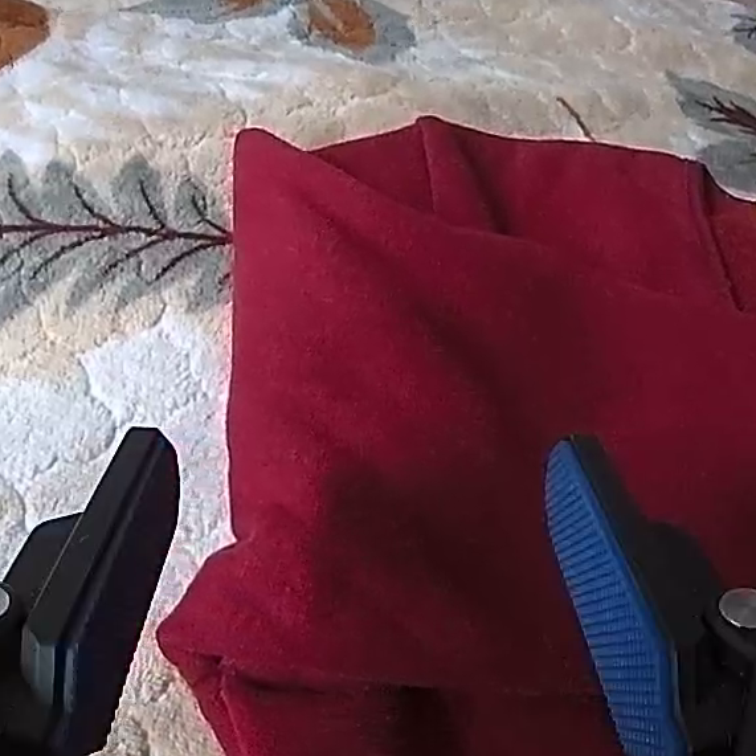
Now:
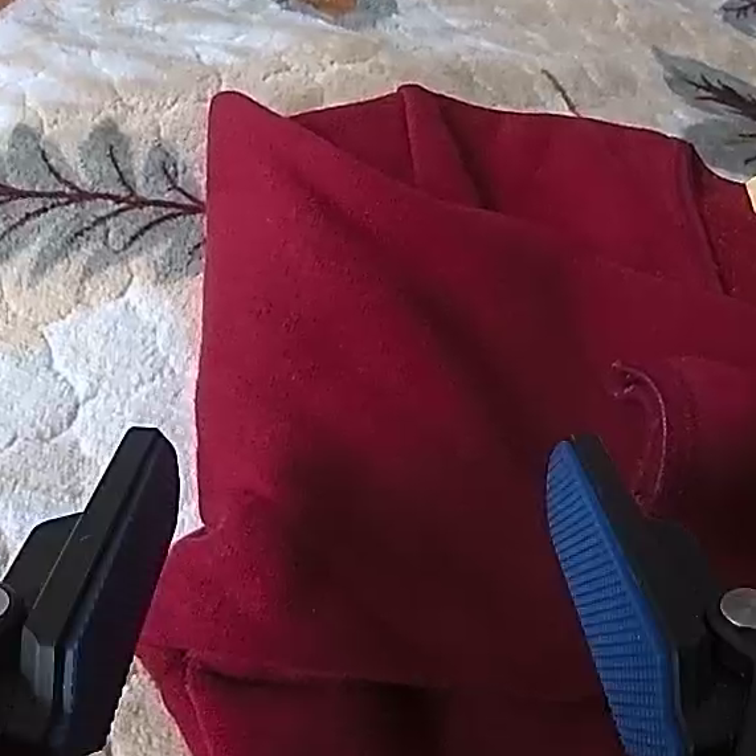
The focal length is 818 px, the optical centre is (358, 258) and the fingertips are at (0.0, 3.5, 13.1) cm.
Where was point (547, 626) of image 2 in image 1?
[553, 629]
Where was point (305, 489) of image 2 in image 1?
[329, 502]
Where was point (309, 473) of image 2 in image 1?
[332, 487]
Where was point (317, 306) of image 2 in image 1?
[338, 330]
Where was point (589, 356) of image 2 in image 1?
[604, 373]
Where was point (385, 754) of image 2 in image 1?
[408, 755]
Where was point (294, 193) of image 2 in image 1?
[314, 222]
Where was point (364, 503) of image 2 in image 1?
[384, 514]
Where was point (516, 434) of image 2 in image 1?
[528, 446]
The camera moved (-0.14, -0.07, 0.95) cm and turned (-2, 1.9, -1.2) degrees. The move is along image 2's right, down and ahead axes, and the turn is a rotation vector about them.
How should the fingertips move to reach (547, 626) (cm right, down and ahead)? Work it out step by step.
Match in image 1: (553, 629)
Lens distortion: too large to triangulate
Depth ≈ 15.3 cm
Right of the camera ≈ 3.9 cm
Down from the camera ≈ 7.6 cm
From the fingertips = (right, down, depth) - fingertips = (3.9, 7.6, 15.3) - (0.0, 3.5, 13.1) = (3.9, 4.1, 2.2) cm
If I closed now, would that point be between the fingertips? no
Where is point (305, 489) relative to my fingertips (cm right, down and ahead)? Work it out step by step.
Match in image 1: (329, 502)
Lens distortion: small
Corrected for the turn = (329, 502) rotated by (2, -1.9, 1.2) degrees = (297, 471)
Parallax in y = 471 - 489 = -18 px
Pixels from centre = 471 - 258 = 213 px
Depth = (focal length × move down - pixels from centre × move ahead) / parallax = (818 × (-0.07) - 213 × 0.95) / (-18) = (-57.26 - 202.35) / (-18) = -259.61 / (-18) = 14.4 cm
Right of the camera = (x - centre x) × depth / focal length = (305 - 358) × 14.4 / 818 = -0.9 cm
Down from the camera = (y - centre y) × depth / focal length = (489 - 258) × 14.4 / 818 = 4.1 cm
From the fingertips = (right, down, depth) - fingertips = (-0.9, 4.1, 14.4) - (0.0, 3.5, 13.1) = (-0.9, 0.6, 1.3) cm
If I closed now, would that point be between the fingertips? maybe
